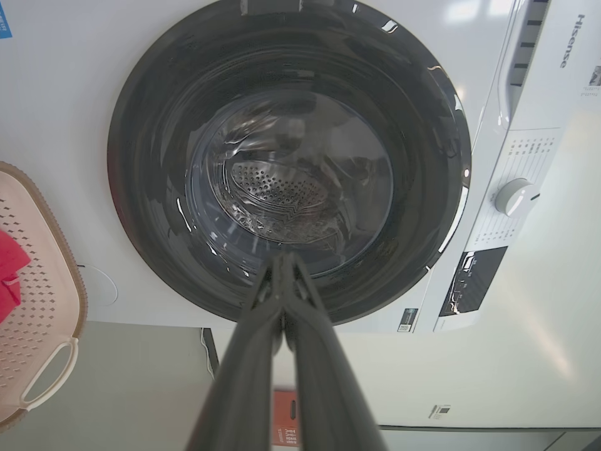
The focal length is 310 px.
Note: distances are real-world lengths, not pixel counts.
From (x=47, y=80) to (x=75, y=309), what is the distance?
0.341 m

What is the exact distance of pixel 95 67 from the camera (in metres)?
0.355

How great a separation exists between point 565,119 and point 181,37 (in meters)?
0.483

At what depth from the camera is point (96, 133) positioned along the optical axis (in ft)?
1.310

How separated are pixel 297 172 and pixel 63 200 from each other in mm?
378

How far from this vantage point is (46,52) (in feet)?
1.136

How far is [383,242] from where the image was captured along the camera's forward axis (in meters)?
0.468

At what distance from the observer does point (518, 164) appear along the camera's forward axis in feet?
1.394

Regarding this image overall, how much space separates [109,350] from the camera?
0.758 metres

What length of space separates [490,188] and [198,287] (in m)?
0.473

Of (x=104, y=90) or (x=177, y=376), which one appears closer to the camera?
(x=104, y=90)

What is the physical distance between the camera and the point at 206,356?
5.021 feet

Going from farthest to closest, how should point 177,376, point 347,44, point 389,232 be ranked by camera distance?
point 177,376 > point 389,232 > point 347,44

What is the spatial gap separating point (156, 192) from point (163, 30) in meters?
0.204

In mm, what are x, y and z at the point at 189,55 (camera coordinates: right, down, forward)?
(-122, -186, 319)

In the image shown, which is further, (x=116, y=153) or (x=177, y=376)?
(x=177, y=376)

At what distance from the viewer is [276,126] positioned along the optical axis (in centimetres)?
42.0

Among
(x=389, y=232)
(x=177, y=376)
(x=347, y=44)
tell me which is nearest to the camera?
(x=347, y=44)

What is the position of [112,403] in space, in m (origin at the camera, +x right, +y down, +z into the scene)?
(-0.499, 0.472, 0.777)

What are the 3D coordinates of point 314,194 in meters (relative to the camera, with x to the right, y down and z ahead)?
(0.021, -0.049, 0.478)

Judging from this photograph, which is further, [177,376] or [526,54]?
[177,376]

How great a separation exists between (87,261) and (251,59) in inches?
18.17

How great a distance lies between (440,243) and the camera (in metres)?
0.451
